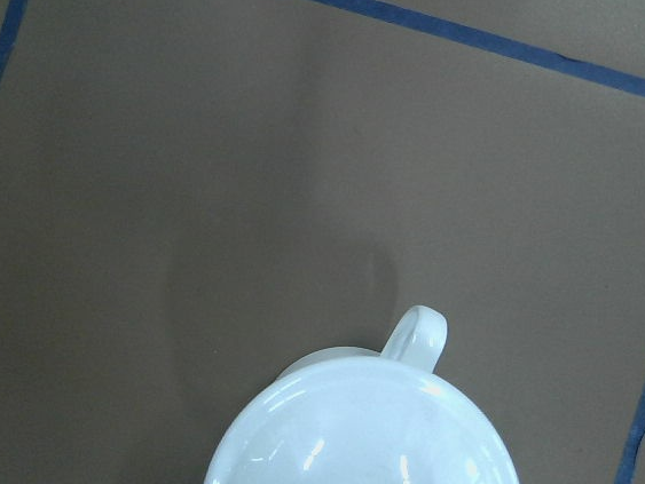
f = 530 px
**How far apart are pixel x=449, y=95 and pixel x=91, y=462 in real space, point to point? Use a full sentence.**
The direct distance between pixel x=449, y=95 and pixel x=91, y=462 works out to 28.7 centimetres.

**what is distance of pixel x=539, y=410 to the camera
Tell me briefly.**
The distance between the lens and pixel x=539, y=410 is 29.3 centimetres.

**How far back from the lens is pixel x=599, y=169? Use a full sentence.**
The estimated depth of pixel x=599, y=169 from the camera is 29.2 centimetres.

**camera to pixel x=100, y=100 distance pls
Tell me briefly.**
Pixel x=100, y=100 sits 29.9 centimetres from the camera.

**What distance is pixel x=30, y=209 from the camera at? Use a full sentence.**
The distance between the camera and pixel x=30, y=209 comes out to 29.9 centimetres.

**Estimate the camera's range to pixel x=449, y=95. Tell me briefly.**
In camera coordinates, pixel x=449, y=95 has a depth of 29.4 centimetres.

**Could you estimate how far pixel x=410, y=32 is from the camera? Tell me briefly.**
Pixel x=410, y=32 is at a depth of 29.5 centimetres.

